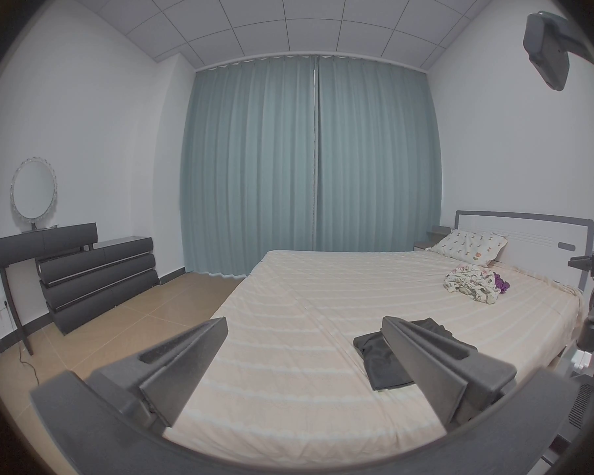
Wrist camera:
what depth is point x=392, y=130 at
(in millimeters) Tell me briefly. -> From where the picture was taken, point x=392, y=130 is about 1659 mm away.
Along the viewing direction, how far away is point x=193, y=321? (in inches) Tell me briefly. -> Point x=193, y=321 sits 43 in from the camera.
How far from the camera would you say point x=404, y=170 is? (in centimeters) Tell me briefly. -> Along the camera's viewing axis, point x=404, y=170 is 172 cm out.
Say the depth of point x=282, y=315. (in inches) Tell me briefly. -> Seen from the camera, point x=282, y=315 lies at a depth of 23 in.
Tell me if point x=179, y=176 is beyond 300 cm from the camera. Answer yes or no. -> no
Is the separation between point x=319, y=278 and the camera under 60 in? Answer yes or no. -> yes
